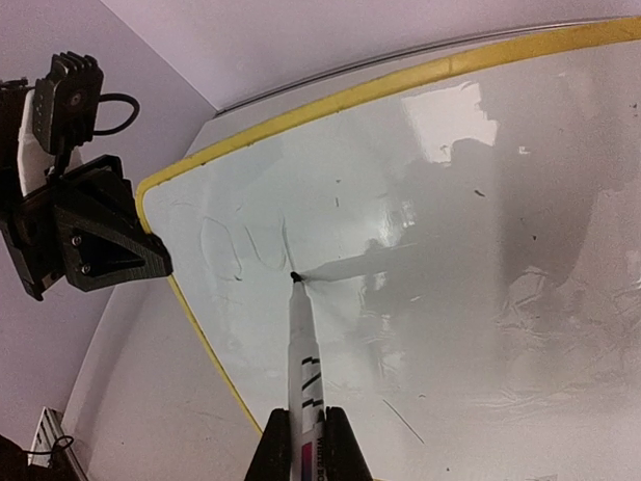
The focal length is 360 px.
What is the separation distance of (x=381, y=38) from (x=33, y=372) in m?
0.83

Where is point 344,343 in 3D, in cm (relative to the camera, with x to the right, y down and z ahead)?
(1.0, 4.3, 14.4)

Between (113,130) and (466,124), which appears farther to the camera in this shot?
(113,130)

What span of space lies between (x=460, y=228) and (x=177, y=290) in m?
0.16

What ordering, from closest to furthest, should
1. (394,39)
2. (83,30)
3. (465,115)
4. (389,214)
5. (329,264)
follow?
(465,115) < (389,214) < (329,264) < (394,39) < (83,30)

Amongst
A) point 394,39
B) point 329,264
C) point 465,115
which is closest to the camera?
point 465,115

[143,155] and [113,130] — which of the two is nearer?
[113,130]

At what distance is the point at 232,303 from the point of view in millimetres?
171

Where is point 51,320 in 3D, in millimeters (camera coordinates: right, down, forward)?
(-487, 146, 511)

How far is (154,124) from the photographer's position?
679mm

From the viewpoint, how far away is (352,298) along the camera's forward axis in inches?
5.14

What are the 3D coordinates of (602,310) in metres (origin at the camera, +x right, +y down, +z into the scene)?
(0.088, 0.021, 0.086)

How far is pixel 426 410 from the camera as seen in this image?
5.55 inches

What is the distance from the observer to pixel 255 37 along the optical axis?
1.830ft

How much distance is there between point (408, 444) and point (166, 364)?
337mm

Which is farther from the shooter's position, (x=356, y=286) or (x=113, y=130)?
(x=113, y=130)

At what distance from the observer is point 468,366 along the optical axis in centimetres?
12.0

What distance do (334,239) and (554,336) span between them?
0.08m

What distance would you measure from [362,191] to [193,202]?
3.18 inches

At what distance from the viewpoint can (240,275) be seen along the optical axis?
0.518ft

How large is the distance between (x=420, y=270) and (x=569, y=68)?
7.4 cm

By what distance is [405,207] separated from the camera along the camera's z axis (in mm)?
104

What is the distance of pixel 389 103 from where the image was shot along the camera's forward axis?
9.1cm
